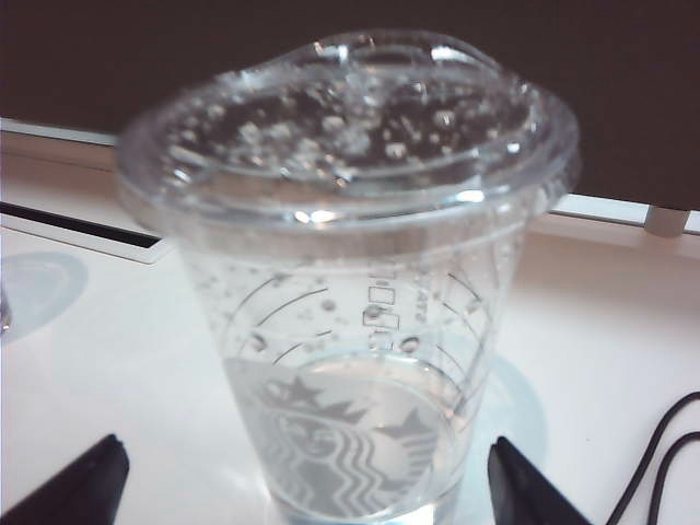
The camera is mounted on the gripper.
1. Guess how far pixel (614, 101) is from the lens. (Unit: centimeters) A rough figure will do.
about 29 cm
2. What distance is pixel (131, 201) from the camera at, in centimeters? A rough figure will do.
about 40 cm
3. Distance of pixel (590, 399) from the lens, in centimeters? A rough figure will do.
about 22 cm
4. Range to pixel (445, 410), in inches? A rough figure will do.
about 9 in
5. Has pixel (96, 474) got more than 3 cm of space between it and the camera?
yes
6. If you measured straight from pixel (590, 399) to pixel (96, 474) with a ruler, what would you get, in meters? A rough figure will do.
about 0.20 m
